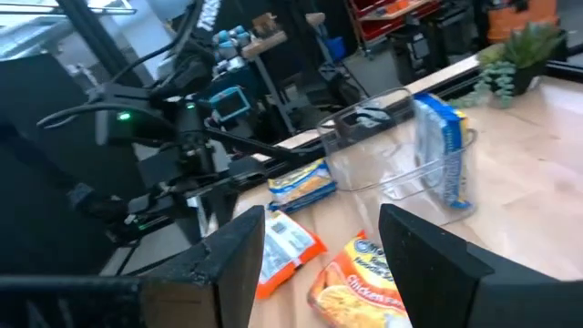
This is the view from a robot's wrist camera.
Operator: Measured only along the gripper's pointing direction, how far away from the fingertips is the orange chicken-flavour Maruchan packet at pixel x=352, y=294?
Robot: Roughly 145 mm.
Operator: Is the orange chicken-flavour Maruchan packet at pixel x=352, y=294 on the gripper's right or left side?
Robot: Right.
